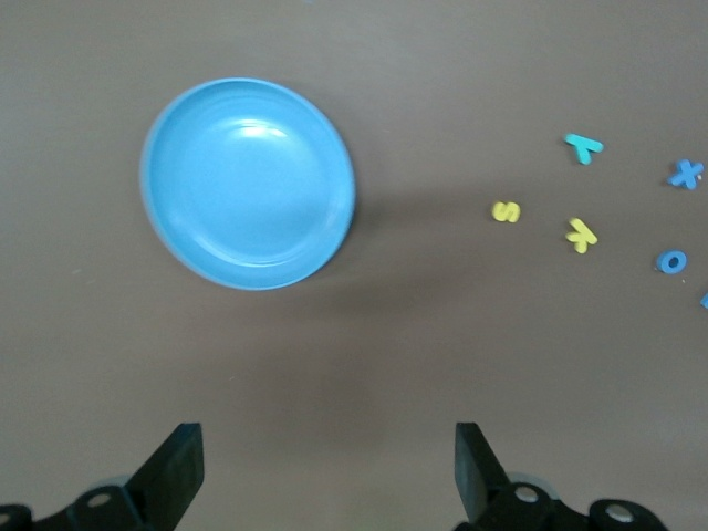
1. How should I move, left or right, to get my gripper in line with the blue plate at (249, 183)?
Left
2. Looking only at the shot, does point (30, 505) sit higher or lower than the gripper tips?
Lower
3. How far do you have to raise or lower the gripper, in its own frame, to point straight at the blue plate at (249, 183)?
4.9 inches up
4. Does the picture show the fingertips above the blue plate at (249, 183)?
No
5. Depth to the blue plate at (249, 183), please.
Roughly 16.4 inches
